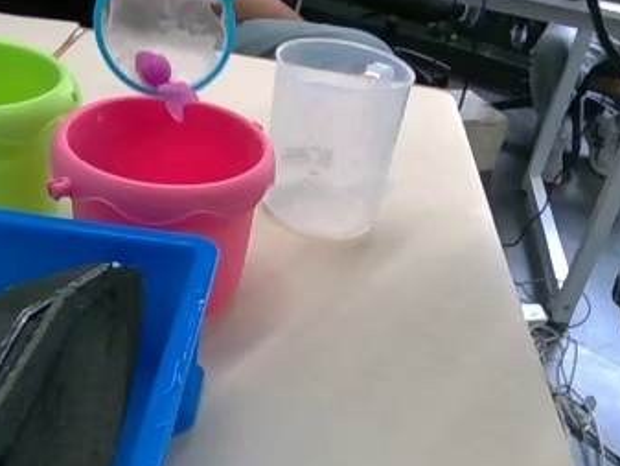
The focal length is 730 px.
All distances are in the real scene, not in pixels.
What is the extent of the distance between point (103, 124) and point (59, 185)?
0.206 ft

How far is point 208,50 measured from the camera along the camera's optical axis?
425 millimetres

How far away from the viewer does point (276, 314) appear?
39.0 cm

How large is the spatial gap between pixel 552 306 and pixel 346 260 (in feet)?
3.89

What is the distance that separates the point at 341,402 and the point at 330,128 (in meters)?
0.17

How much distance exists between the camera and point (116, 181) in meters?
0.32

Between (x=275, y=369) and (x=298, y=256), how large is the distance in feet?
0.34

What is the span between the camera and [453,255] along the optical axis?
46.8 cm

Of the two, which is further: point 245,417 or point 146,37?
point 146,37

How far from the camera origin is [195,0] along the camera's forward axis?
0.41 metres

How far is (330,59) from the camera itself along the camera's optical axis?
0.45 meters

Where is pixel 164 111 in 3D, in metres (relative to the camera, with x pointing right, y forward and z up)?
(-0.080, 0.402, 0.065)

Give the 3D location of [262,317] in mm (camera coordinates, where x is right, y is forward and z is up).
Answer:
(-26, 385, -46)

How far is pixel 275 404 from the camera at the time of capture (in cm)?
33.2

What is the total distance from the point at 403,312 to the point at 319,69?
0.530ft

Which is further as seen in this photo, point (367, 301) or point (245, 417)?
point (367, 301)

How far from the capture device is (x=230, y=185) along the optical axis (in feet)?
1.11

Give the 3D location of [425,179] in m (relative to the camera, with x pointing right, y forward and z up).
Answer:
(0.087, 0.546, 0.039)

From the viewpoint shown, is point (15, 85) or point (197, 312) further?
point (15, 85)

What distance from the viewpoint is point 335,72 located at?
17.51 inches

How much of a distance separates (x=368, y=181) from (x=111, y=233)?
200mm
